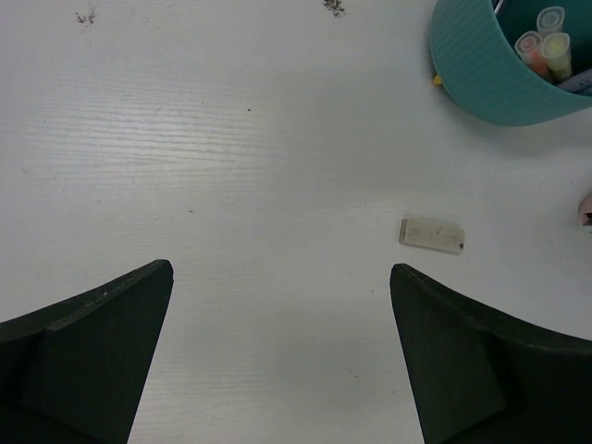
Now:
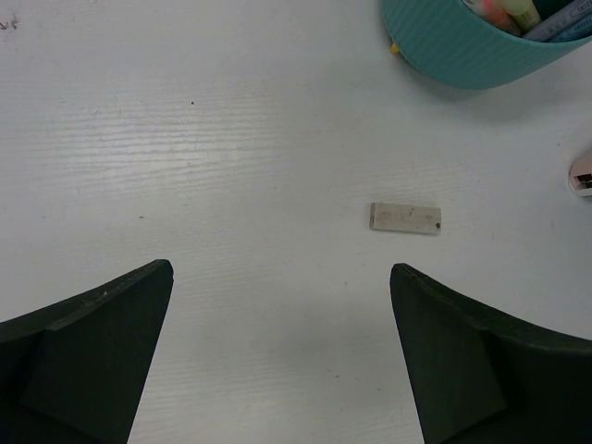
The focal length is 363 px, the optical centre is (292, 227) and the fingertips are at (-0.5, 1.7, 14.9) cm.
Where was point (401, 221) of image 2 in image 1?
[429, 238]
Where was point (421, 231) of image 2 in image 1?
[446, 249]
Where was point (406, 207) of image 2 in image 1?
[434, 226]
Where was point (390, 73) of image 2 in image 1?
[431, 103]
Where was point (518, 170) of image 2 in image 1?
[535, 202]
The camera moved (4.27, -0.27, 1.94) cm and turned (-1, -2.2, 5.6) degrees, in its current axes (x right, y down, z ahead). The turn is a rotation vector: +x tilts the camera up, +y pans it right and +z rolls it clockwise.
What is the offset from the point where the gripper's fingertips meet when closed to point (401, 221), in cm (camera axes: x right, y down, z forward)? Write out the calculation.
Match in image 1: (429, 238)
Lens distortion: small
Corrected for the turn = (429, 238) rotated by (1, 2.2, -5.6) degrees = (445, 217)
Parallax in x = 445 - 401 = 44 px
Pixels from centre = 445 - 292 = 153 px
Depth = (focal length * move right - pixels from centre * move ahead) / parallax = (363 * 4.27 - 153 * 1.94) / 44 = (1550.01 - 296.82) / 44 = 1253.19 / 44 = 28.5 cm
Right of the camera = (x - centre x) * depth / focal length = (401 - 292) * 28.5 / 363 = 8.6 cm
Down from the camera = (y - centre y) * depth / focal length = (221 - 227) * 28.5 / 363 = -0.5 cm
Offset = (right, down, depth) - fingertips = (8.6, -0.5, 28.5) - (-0.5, 1.7, 14.9) = (9.1, -2.2, 13.6) cm
Between the fingers? no
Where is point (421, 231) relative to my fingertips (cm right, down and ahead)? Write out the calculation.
Match in image 1: (446, 249)
Lens distortion: small
Corrected for the turn = (446, 249) rotated by (1, 2.2, -5.6) degrees = (464, 227)
Parallax in x = 464 - 421 = 43 px
Pixels from centre = 464 - 292 = 172 px
Depth = (focal length * move right - pixels from centre * move ahead) / parallax = (363 * 4.27 - 172 * 1.94) / 43 = (1550.01 - 333.68) / 43 = 1216.33 / 43 = 28.3 cm
Right of the camera = (x - centre x) * depth / focal length = (421 - 292) * 28.3 / 363 = 10.1 cm
Down from the camera = (y - centre y) * depth / focal length = (231 - 227) * 28.3 / 363 = 0.3 cm
Offset = (right, down, depth) - fingertips = (10.1, 0.3, 28.3) - (-0.5, 1.7, 14.9) = (10.6, -1.4, 13.4) cm
Between the fingers? no
